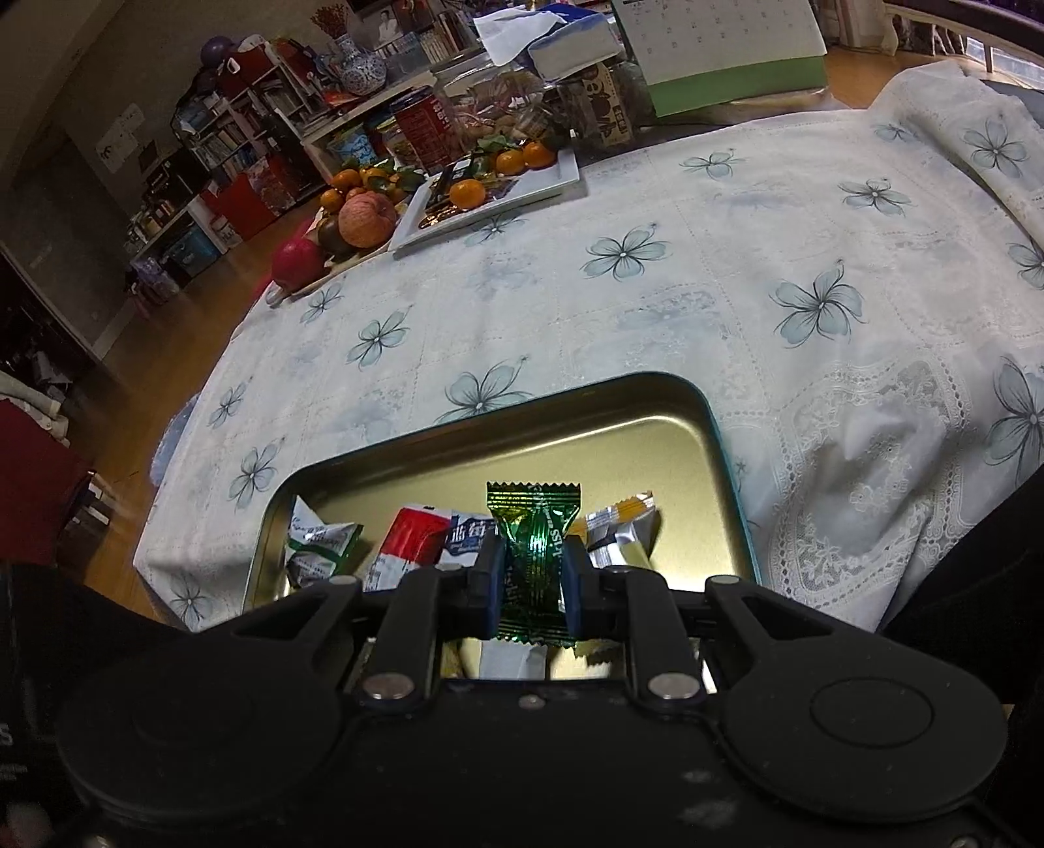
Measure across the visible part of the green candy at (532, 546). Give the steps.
Actual span ≈ 5.2 cm
Endpoints: (531, 644), (534, 483)
Span in pixels = sqrt((534 - 531)^2 + (644 - 483)^2) = 161 px
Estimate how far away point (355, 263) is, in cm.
59.8
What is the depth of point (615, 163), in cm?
51.4
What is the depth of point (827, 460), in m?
0.222
